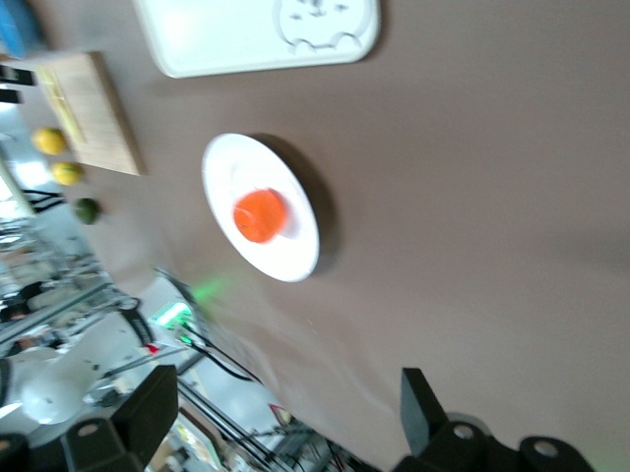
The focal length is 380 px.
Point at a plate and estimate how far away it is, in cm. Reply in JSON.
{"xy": [239, 166], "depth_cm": 53.3}
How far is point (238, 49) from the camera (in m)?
0.445
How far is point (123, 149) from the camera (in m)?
0.781
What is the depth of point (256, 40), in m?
0.421
